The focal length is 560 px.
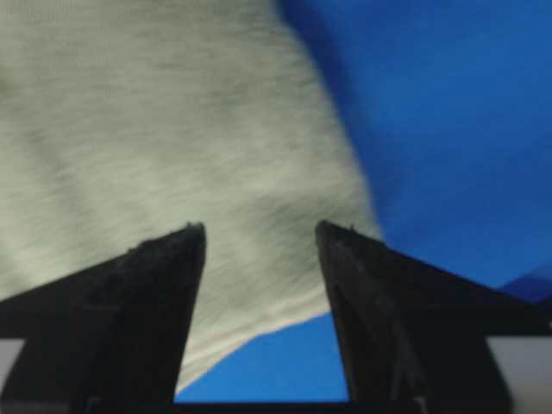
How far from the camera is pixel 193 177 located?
209 millimetres

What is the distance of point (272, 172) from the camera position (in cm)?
20.9

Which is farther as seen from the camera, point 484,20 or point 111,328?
point 484,20

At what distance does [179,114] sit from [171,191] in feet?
0.095

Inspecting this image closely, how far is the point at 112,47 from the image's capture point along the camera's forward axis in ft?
0.636

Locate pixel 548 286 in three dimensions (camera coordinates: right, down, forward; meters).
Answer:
(0.127, 0.033, 0.257)

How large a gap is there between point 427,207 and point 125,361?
18.0cm

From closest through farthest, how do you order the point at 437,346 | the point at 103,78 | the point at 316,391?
1. the point at 437,346
2. the point at 103,78
3. the point at 316,391

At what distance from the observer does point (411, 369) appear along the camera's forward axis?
8.2 cm

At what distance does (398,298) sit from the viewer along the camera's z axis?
0.306 feet

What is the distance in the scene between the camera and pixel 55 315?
0.085m

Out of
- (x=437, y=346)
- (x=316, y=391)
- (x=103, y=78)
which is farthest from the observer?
(x=316, y=391)

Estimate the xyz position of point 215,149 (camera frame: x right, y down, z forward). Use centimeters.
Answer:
(-2.1, -2.4, 20.6)

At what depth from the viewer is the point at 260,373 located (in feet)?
0.874

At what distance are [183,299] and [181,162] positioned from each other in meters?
0.088

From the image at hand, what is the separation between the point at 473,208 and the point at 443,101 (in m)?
0.049

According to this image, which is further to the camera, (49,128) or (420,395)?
(49,128)

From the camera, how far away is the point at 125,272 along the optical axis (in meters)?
0.107

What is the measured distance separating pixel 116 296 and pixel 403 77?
0.545ft

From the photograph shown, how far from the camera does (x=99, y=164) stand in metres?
0.206

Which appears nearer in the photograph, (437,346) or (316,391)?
(437,346)

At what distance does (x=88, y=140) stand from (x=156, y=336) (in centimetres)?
10.8

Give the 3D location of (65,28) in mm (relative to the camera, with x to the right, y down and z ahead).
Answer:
(-70, -63, 191)
